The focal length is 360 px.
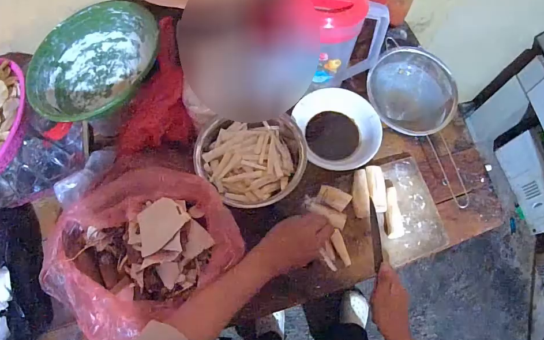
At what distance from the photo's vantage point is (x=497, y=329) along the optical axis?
1.185 metres

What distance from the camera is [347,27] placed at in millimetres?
503

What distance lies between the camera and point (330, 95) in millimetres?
621

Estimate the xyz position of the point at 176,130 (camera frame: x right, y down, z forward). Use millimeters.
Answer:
(-151, -64, 545)

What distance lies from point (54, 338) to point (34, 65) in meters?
0.479

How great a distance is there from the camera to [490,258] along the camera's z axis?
1287 millimetres

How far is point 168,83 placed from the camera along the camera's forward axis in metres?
0.551

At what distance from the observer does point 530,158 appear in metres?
1.235

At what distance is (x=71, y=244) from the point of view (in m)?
0.545

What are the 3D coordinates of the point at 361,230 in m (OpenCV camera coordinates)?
(0.152, 0.101, 0.584)

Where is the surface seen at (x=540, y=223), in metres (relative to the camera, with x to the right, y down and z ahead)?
(1.182, 0.194, 1.233)

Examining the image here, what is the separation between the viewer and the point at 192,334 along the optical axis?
1.396 feet

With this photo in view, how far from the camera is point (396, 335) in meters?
0.425
